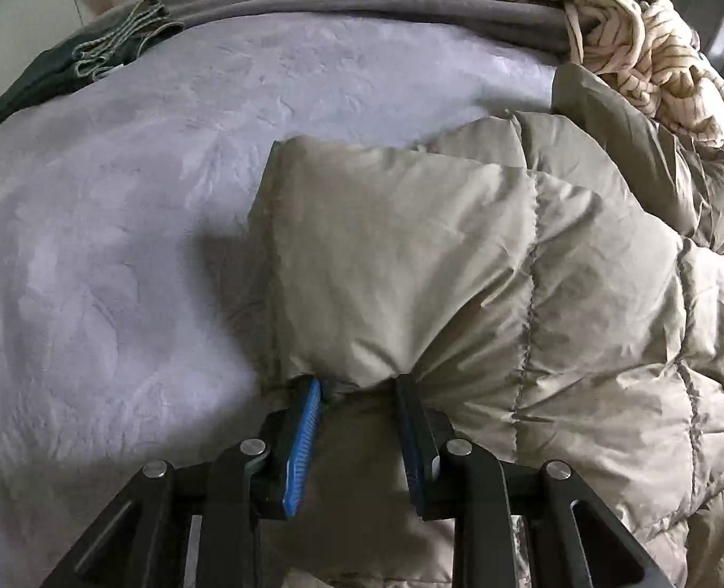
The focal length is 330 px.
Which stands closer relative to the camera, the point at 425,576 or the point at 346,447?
the point at 425,576

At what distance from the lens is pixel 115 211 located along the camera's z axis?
13.9cm

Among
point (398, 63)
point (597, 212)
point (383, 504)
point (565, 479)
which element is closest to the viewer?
point (565, 479)

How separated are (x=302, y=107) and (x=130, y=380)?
18.5cm

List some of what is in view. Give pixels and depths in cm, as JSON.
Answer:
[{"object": "lavender bedspread", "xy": [114, 256], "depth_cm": 12.8}, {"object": "khaki puffer coat", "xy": [461, 266], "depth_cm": 10.1}]

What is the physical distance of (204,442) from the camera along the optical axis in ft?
0.332

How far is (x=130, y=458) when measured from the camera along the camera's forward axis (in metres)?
0.093

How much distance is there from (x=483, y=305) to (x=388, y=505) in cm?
7.0

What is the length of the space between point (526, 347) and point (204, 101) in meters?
0.249

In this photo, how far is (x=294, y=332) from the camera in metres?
0.100

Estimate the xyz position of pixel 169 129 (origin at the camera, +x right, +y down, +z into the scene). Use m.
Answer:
(-0.128, -0.112, 0.172)

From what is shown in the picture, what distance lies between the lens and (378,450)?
9.4 cm

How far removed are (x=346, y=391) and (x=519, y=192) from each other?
3.74 inches

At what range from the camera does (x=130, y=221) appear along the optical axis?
13.7 cm

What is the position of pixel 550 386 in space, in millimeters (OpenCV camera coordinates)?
(63, 30, 93)

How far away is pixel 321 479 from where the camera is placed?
9.2cm

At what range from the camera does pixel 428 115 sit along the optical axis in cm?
19.2

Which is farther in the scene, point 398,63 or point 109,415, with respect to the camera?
point 398,63
